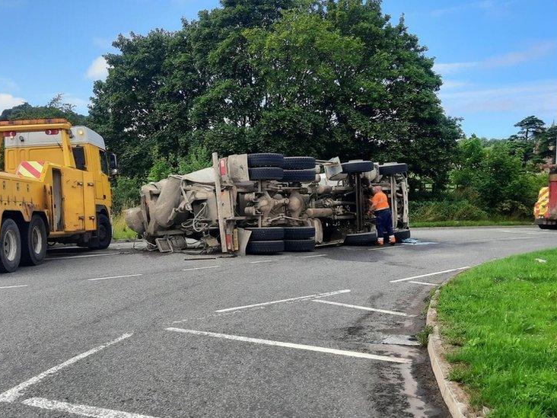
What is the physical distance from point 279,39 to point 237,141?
5142 mm

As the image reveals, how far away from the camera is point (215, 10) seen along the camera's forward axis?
2976 centimetres

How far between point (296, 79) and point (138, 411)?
2470 cm

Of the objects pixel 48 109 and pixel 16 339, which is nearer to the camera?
pixel 16 339

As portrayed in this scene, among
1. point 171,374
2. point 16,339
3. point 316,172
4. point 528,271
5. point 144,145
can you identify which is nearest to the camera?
point 171,374

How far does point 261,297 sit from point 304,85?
2090 cm

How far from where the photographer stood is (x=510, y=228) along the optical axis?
23.0 metres

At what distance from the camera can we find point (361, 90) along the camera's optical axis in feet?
91.6

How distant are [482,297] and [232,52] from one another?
79.4ft

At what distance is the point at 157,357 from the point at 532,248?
37.4ft

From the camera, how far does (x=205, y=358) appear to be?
462 cm

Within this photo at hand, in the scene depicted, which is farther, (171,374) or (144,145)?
(144,145)

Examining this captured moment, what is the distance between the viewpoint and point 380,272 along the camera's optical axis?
958 centimetres

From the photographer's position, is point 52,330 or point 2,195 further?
point 2,195

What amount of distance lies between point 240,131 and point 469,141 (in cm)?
1292

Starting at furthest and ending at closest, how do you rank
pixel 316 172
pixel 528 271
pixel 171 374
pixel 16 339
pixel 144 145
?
pixel 144 145
pixel 316 172
pixel 528 271
pixel 16 339
pixel 171 374

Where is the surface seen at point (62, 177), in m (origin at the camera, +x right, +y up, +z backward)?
(-4.68, 0.69, -11.96)

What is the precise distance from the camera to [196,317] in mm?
6052

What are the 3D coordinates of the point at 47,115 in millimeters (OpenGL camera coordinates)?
(-14742, 5975, -35178)

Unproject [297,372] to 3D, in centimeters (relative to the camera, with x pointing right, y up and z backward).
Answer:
(15, -129, -434)

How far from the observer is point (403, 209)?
14892mm

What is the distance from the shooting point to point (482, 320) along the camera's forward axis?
5.34 m

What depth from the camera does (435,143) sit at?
28.7 m
